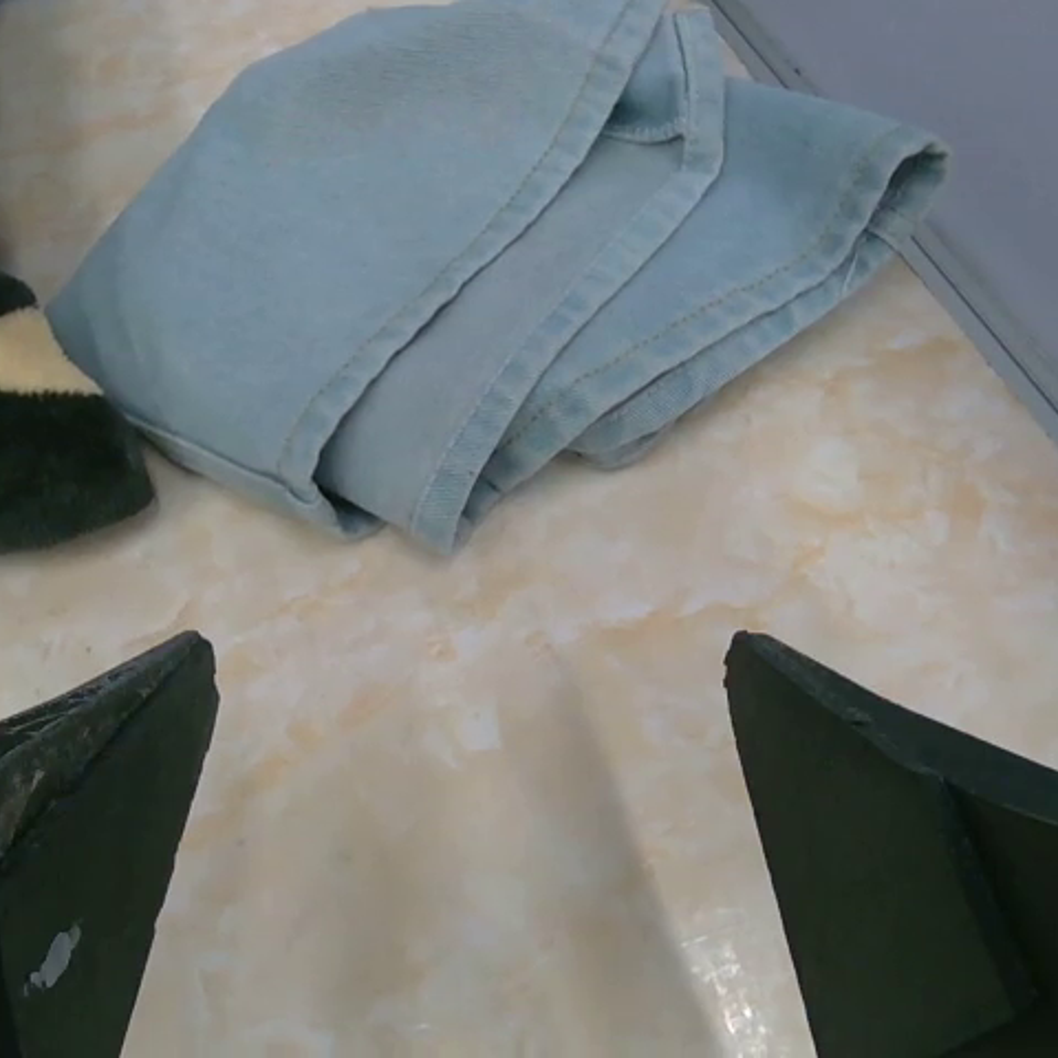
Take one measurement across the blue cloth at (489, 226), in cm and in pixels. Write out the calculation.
Real span ≈ 23.3 cm
Edges: (183, 462), (718, 51)
Apparent span = √((718 - 183)² + (462 - 51)²) = 675 px
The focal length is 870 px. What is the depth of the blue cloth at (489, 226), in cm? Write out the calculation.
Depth = focal length · real span / apparent span = 870 · 23.3 / 675 = 30.0 cm
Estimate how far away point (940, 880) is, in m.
0.082
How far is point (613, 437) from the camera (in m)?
0.259
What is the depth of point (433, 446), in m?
0.245
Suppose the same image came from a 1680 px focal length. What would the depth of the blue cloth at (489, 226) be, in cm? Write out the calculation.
Depth = focal length · real span / apparent span = 1680 · 23.3 / 675 = 58.0 cm
